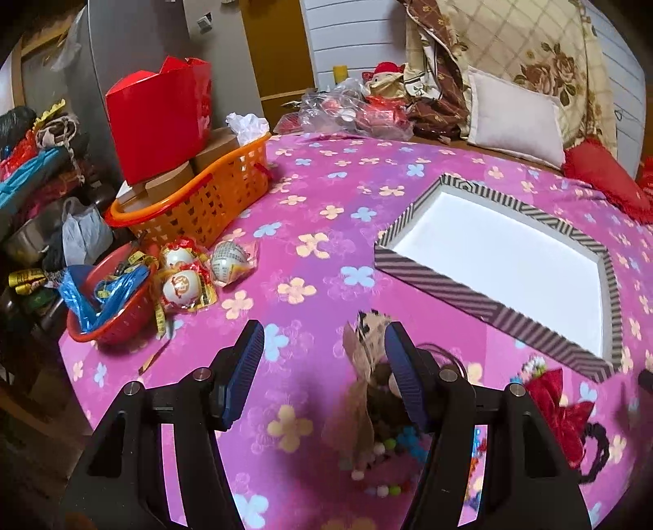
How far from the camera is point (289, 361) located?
0.738 ft

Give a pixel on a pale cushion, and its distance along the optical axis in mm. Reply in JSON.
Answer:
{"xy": [514, 118], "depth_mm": 571}

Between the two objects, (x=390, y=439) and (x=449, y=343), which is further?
(x=449, y=343)

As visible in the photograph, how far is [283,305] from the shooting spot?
0.902ft

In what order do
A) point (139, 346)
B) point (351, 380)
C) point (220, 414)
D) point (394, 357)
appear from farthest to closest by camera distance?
1. point (139, 346)
2. point (351, 380)
3. point (394, 357)
4. point (220, 414)

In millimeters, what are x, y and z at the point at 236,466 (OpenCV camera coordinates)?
(-73, 168, 153)

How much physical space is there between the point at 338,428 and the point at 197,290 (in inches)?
8.75

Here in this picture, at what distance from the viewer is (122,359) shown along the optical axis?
23.9cm

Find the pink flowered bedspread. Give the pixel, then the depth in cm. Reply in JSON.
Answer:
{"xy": [327, 188], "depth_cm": 45.9}

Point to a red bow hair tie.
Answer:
(561,408)

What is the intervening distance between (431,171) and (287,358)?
44.9 cm

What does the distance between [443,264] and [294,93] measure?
1184 millimetres

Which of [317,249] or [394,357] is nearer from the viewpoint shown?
[394,357]

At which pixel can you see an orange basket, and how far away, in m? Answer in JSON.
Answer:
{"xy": [204, 208], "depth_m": 0.344}

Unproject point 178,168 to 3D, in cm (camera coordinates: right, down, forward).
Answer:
(-21.4, -14.6, 30.7)

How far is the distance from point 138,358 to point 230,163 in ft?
1.07

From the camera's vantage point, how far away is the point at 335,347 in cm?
23.0

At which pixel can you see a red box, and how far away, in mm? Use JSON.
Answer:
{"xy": [159, 118], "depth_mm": 252}

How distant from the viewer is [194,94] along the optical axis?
11.10 inches

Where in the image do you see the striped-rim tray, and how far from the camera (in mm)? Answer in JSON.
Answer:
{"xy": [449, 294], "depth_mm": 229}

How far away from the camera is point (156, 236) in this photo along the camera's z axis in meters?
0.31

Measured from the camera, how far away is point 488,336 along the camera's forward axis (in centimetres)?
20.5

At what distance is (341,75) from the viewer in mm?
865
